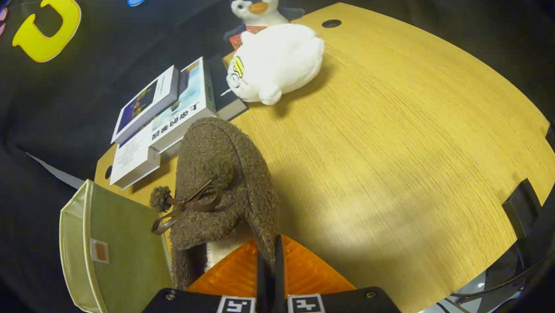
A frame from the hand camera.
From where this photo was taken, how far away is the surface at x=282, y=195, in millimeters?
306mm or so.
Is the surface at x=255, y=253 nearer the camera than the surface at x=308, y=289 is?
No.
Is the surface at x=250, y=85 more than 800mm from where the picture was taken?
No.
